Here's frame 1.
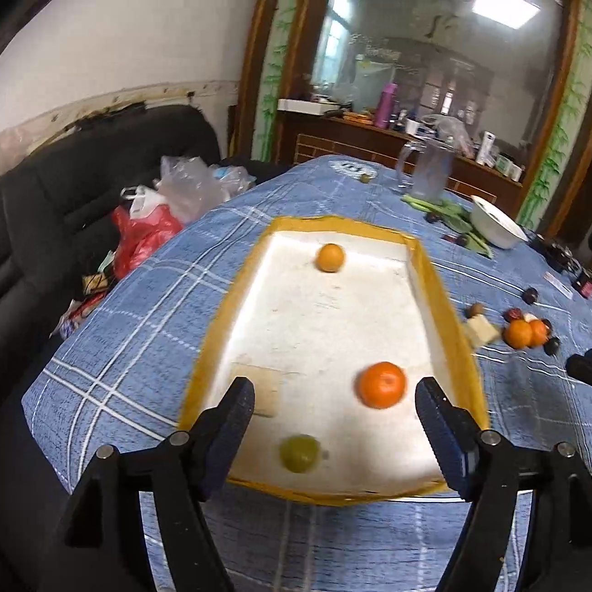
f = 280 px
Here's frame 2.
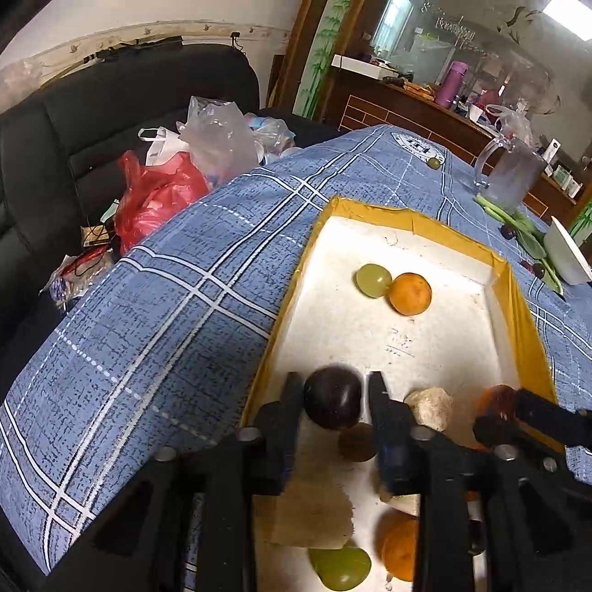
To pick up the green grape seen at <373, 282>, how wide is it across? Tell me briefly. Just about 0.027 m.
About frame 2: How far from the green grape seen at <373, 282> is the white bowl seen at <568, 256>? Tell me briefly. Straight line: 0.400 m.
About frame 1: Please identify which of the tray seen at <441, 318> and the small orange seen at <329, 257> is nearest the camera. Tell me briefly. the tray
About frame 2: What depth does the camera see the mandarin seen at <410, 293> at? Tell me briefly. It's about 0.192 m away.
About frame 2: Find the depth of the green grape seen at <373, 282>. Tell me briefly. Looks like 0.199 m.
